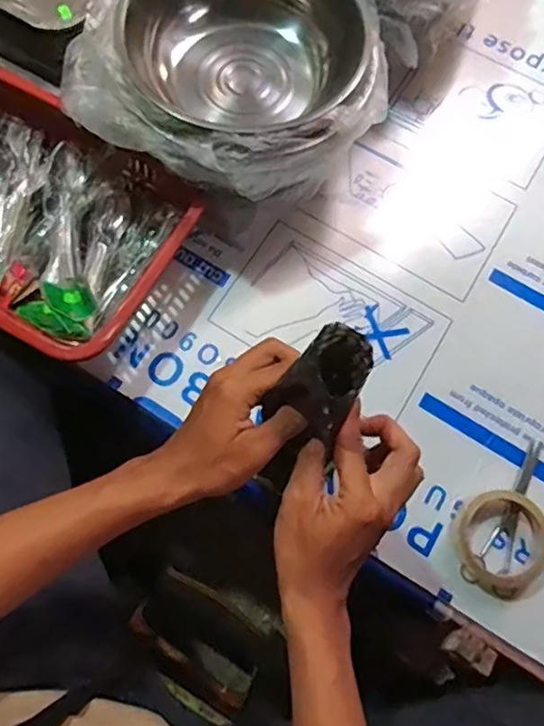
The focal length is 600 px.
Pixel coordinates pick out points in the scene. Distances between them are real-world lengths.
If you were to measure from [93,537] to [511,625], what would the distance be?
1.448 ft

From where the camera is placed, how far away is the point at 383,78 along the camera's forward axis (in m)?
0.635

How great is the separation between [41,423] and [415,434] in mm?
412

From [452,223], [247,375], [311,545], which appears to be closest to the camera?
[311,545]

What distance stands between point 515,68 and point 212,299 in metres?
0.525

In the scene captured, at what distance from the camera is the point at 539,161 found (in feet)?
2.504

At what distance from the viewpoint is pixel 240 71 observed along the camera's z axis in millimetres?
679

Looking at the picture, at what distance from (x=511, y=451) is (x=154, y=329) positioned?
1.396 feet

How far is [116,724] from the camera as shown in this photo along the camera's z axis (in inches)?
17.18

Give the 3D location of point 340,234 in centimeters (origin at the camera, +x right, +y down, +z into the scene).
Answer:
(8.4, -16.0, 73.0)

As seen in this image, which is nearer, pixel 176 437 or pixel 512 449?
pixel 176 437

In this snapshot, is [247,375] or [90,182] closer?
[247,375]

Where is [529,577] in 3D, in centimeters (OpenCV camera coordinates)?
(26.1, 21.6, 61.8)

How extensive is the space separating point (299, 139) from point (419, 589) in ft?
1.574

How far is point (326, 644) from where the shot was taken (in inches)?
16.13

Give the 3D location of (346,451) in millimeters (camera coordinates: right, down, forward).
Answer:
(53, 62, 432)

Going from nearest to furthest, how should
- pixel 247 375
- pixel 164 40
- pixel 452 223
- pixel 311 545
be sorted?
pixel 311 545
pixel 247 375
pixel 164 40
pixel 452 223

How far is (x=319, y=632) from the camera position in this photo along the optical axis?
41.1cm

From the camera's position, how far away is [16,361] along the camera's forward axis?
656 millimetres

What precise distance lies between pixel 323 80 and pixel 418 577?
0.548 metres

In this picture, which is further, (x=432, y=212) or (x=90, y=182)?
(x=432, y=212)

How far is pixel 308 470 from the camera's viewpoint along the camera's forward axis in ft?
1.431

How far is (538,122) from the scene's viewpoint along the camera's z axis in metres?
0.776
